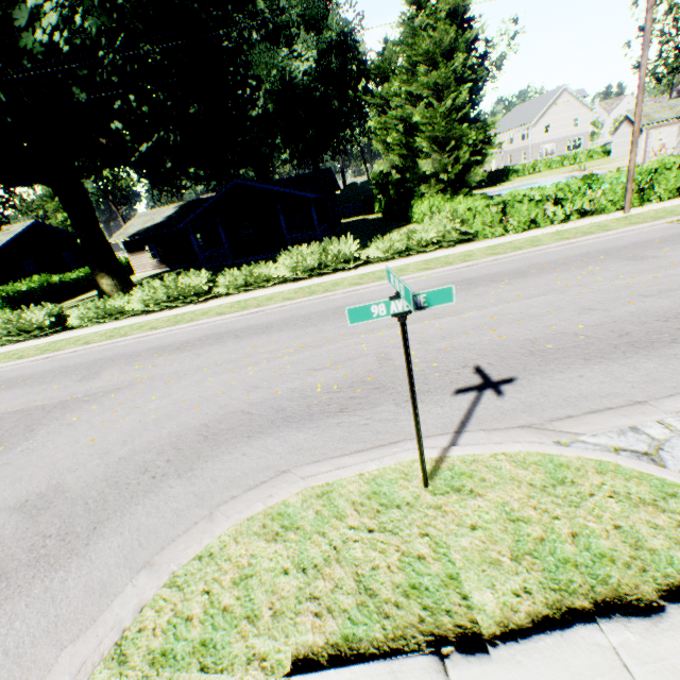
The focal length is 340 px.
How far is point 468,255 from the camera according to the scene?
13516 millimetres

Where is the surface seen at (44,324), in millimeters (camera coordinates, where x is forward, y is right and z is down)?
(15719, -13680, -712)

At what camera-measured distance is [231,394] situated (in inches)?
278

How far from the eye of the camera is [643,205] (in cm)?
1535

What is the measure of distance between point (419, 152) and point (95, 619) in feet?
105

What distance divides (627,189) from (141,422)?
1924 centimetres

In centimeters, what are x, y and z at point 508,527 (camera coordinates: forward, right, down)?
(327, 162, 180)

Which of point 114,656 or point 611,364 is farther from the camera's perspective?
point 611,364

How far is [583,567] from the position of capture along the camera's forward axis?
2834mm

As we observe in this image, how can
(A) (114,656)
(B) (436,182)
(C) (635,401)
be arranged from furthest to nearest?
(B) (436,182)
(C) (635,401)
(A) (114,656)

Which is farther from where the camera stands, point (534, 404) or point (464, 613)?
point (534, 404)

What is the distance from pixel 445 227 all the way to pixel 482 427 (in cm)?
1327

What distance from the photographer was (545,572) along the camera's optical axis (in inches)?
113

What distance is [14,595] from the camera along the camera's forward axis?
3787 mm

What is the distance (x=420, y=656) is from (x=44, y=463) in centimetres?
692

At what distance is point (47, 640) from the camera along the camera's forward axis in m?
3.27

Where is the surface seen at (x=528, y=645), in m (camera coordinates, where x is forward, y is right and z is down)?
(2.46, 1.36, 2.21)

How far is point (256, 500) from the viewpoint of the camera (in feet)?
14.2

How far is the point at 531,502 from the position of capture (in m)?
3.46

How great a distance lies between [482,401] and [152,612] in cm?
473

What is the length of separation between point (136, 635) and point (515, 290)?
9.87m

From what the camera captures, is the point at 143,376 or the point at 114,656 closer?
the point at 114,656

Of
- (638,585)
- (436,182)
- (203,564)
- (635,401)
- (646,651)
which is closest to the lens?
(646,651)
